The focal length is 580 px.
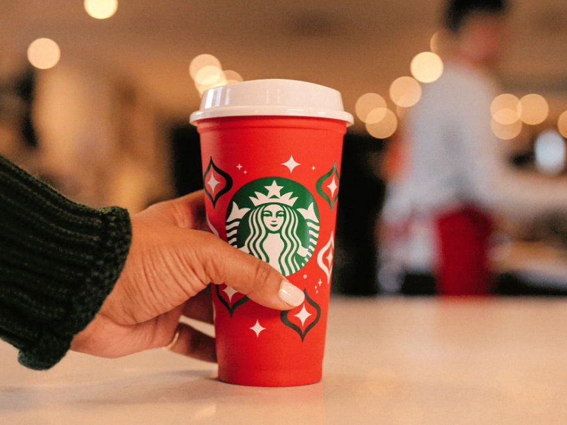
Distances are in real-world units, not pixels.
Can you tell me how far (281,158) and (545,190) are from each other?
2002mm

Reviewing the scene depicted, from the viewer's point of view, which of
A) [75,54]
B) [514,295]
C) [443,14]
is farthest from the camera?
[75,54]

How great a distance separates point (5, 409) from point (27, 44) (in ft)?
20.2

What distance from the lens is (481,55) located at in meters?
2.19

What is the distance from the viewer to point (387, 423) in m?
0.44

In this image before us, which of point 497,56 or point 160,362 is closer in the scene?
point 160,362

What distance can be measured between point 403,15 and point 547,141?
1.76m

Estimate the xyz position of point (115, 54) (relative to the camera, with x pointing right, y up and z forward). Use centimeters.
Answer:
(-198, 186, 680)

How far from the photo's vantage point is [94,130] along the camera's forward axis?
6.54 m

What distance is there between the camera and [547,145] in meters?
4.78

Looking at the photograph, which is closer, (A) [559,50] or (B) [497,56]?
(B) [497,56]

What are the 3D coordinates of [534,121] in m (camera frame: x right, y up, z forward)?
(4.04, 1.47, 9.31)

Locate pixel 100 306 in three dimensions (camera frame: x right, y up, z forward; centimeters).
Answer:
(-16, -8, 51)

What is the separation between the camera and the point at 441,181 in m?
2.19

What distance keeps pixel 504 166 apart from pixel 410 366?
6.08 feet

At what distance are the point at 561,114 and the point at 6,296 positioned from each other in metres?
10.3

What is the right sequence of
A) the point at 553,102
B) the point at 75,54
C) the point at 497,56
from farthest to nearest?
the point at 553,102 → the point at 75,54 → the point at 497,56

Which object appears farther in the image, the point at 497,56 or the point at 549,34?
the point at 549,34

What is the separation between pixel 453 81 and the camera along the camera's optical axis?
209cm

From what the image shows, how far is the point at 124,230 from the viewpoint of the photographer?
1.72 feet

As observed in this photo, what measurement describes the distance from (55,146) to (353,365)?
5941mm

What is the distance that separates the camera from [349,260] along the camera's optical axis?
639 cm

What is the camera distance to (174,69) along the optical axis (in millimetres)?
7488
